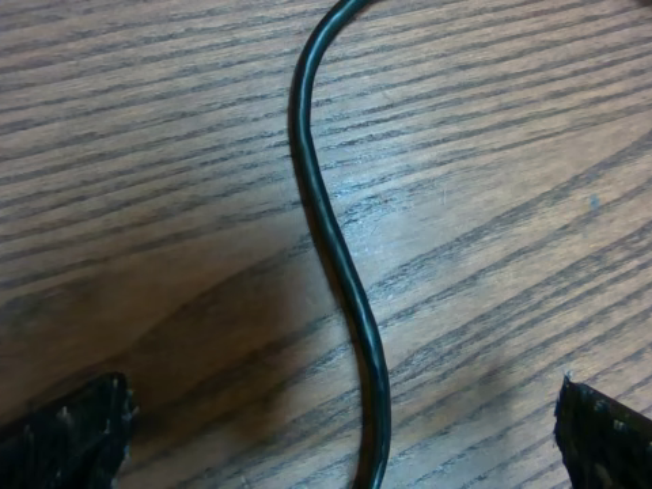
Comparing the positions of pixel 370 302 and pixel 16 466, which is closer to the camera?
pixel 16 466

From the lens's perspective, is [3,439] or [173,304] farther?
[173,304]

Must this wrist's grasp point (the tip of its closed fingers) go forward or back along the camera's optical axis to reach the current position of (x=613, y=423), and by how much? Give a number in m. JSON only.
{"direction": "back", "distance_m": 0.022}

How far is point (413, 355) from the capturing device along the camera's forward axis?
11.0cm

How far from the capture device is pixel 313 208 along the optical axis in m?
0.107

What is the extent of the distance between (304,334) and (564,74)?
9.9cm

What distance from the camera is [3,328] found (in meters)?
0.099

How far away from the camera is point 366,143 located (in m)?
0.110

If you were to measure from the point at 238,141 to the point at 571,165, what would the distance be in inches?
3.50

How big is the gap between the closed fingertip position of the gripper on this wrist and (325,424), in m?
0.016

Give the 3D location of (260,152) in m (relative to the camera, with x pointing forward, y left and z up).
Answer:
(0.107, 0.016, 0.022)

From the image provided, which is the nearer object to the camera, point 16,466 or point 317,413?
point 16,466

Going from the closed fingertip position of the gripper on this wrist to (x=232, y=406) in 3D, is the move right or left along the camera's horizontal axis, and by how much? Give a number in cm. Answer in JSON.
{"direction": "left", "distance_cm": 2.6}

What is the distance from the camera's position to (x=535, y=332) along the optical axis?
0.375 ft

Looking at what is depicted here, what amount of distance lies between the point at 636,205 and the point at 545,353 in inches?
1.97

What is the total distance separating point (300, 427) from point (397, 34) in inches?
3.97

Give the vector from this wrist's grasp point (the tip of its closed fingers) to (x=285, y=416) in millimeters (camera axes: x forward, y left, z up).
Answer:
(10, 14, -7)

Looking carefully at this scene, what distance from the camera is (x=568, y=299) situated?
0.116m

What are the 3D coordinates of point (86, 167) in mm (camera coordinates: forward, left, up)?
(102, 54, 17)

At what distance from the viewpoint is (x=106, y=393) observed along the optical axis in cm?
8.8

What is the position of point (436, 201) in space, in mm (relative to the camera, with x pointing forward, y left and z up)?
(112, -29, 11)

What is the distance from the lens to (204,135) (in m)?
0.105

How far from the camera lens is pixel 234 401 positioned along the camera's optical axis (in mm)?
104

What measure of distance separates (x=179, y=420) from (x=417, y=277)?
0.215 ft
